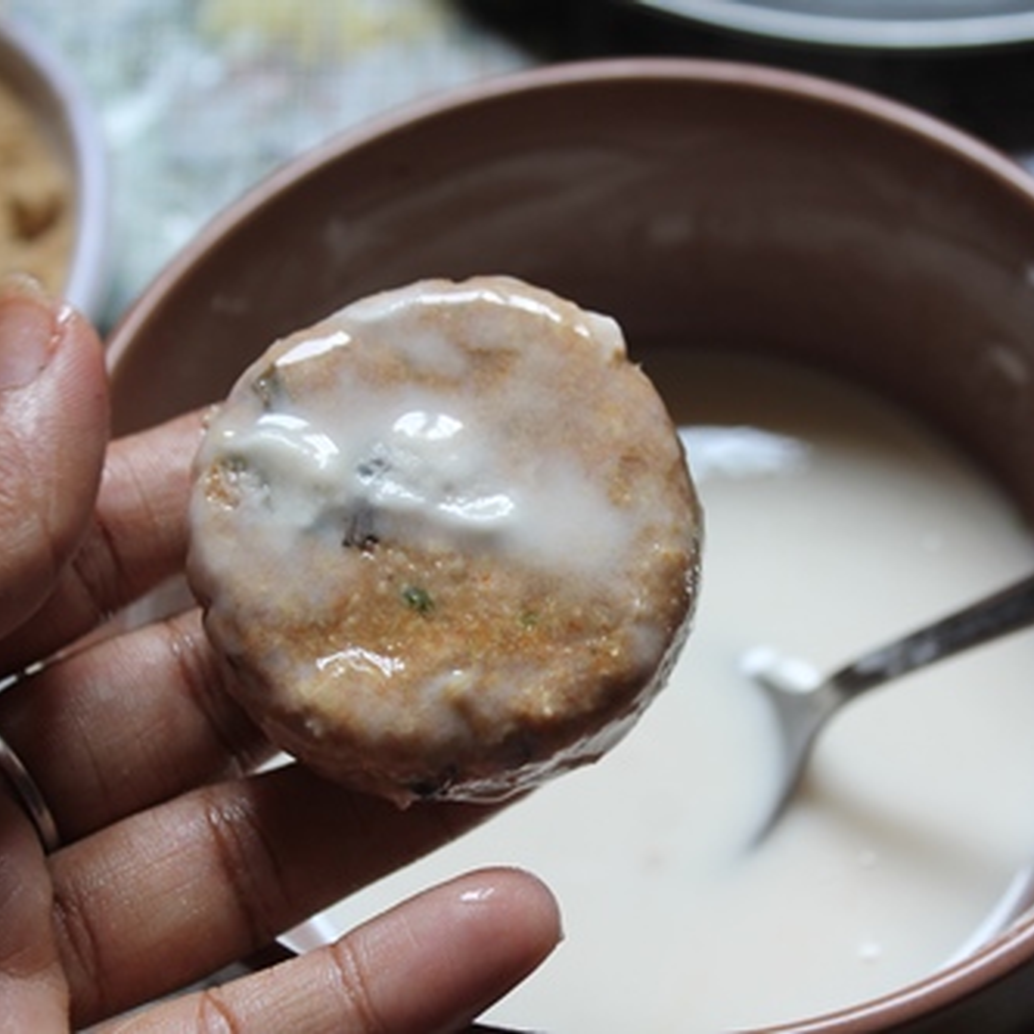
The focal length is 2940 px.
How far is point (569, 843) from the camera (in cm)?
35.6
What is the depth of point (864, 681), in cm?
35.9
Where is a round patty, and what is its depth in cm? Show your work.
Pixel: (448, 538)
Edge pixels: (399, 799), (492, 277)
Span in pixels = √((492 - 399)² + (799 - 277)²) = 530 px
Actual span ≈ 5.5 cm
Distance from the camera = focal length · actual span / span in pixels = 2940 · 5.5 / 530 = 30.5 cm
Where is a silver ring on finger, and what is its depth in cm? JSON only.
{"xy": [7, 771], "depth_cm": 32.6}
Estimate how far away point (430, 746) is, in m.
0.297
